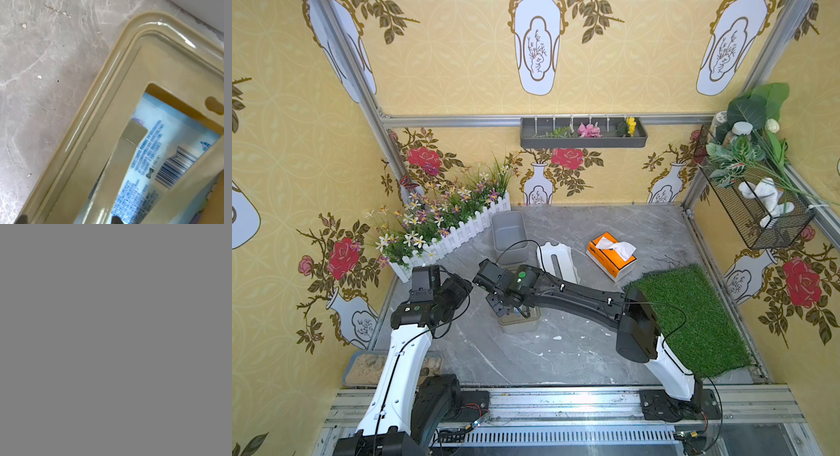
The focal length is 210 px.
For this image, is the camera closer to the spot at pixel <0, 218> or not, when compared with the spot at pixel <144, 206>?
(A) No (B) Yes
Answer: A
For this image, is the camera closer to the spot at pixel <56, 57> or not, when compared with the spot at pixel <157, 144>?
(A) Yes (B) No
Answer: B
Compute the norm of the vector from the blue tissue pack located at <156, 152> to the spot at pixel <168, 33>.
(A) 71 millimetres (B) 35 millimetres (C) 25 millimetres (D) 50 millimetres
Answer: A
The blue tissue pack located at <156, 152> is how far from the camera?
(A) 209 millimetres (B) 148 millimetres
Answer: B
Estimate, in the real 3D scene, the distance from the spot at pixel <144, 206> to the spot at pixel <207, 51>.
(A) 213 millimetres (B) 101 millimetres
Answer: B
